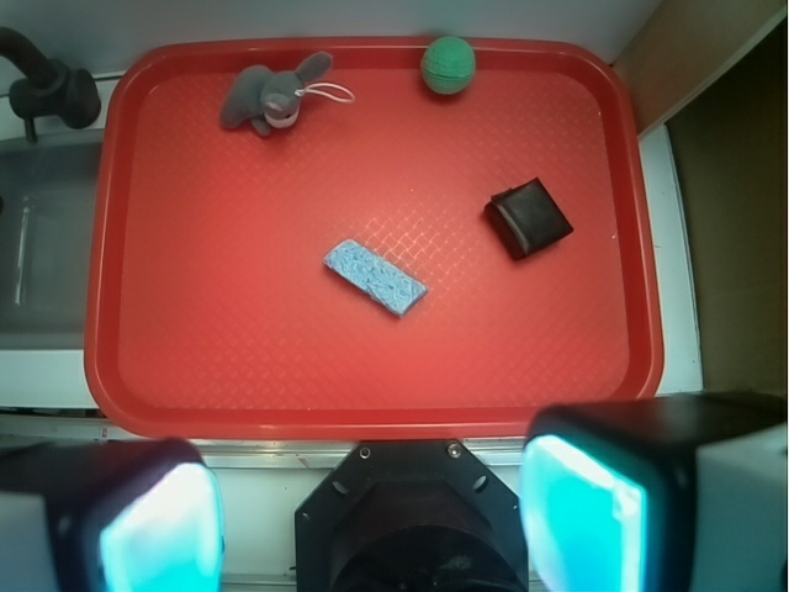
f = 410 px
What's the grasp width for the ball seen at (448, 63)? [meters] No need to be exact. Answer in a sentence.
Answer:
A grasp on the ball seen at (448, 63) requires a jaw opening of about 0.04m.
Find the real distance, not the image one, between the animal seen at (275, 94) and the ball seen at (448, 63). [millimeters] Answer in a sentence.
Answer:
In the real scene, the animal seen at (275, 94) and the ball seen at (448, 63) are separated by 133mm, point to point.
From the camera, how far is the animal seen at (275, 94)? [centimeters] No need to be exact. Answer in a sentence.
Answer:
The camera is separated from the animal seen at (275, 94) by 28cm.
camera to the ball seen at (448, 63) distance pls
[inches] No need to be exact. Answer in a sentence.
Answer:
From the lens, the ball seen at (448, 63) is about 12in away.
